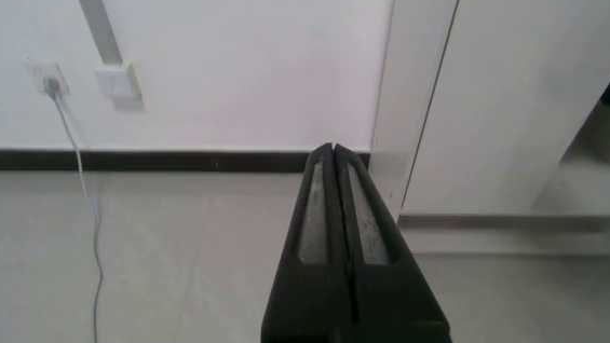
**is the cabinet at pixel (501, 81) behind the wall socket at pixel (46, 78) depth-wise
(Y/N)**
N

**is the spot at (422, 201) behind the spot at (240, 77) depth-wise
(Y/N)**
N

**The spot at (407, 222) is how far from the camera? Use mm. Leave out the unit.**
686

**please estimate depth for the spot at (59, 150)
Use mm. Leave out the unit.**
774

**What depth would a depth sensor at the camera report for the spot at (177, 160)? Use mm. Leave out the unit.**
788

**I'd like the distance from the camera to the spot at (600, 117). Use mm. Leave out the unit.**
694

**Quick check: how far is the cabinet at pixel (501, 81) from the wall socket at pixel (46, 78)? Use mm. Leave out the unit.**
788

